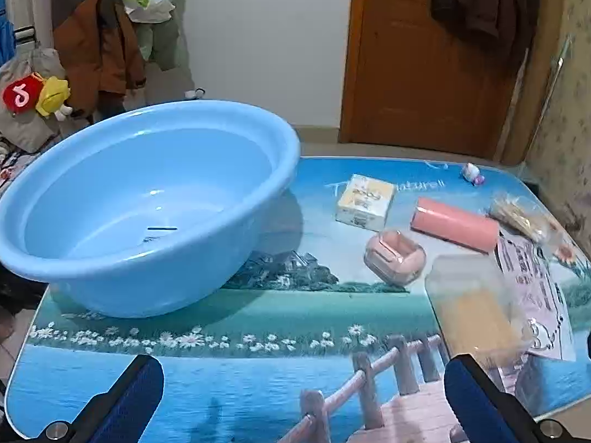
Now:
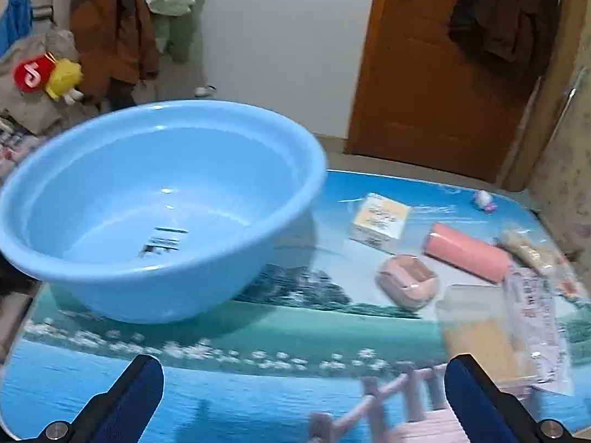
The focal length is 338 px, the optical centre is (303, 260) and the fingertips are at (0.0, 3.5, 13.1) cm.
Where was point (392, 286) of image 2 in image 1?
[379, 262]
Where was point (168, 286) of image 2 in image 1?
[154, 275]
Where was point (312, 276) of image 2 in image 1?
[299, 260]
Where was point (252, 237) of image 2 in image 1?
[230, 219]
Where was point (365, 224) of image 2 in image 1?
[350, 204]
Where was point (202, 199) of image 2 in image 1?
[189, 196]
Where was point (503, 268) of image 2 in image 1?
[494, 237]
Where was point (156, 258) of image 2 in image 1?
[144, 248]
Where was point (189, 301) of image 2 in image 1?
[177, 289]
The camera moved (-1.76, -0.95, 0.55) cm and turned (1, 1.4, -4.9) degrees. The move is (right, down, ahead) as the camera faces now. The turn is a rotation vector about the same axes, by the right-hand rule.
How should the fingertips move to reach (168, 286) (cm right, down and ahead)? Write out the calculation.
In image 1: (154, 275)
Lens distortion: too large to triangulate
Depth by eye: about 16.5 cm
Right of the camera: about -7.0 cm
Down from the camera: about 1.4 cm
From the fingertips = (right, down, depth) - fingertips = (-7.0, 1.4, 16.5) - (0.0, 3.5, 13.1) = (-7.0, -2.1, 3.4) cm
Would the fingertips close on that exact spot? no
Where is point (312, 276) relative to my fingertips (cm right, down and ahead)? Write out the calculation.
In image 1: (299, 260)
Lens distortion: small
Without the rotation = (299, 260) rotated by (-1, -1.4, 4.9) degrees = (291, 265)
Disparity in x = 291 - 312 = -21 px
Pixels from centre = 291 - 303 = -12 px
Depth = (focal length * move right - pixels from centre * move ahead) / disparity = (338 * (-1.76) - (-12) * 0.55) / (-21) = (-594.88 - (-6.6)) / (-21) = -588.28 / (-21) = 28.0 cm
Right of the camera = (x - centre x) * depth / focal length = (312 - 303) * 28.0 / 338 = 0.7 cm
Down from the camera = (y - centre y) * depth / focal length = (276 - 260) * 28.0 / 338 = 1.3 cm
From the fingertips = (right, down, depth) - fingertips = (0.7, 1.3, 28.0) - (0.0, 3.5, 13.1) = (0.7, -2.2, 14.9) cm
Would the fingertips close on that exact spot? no
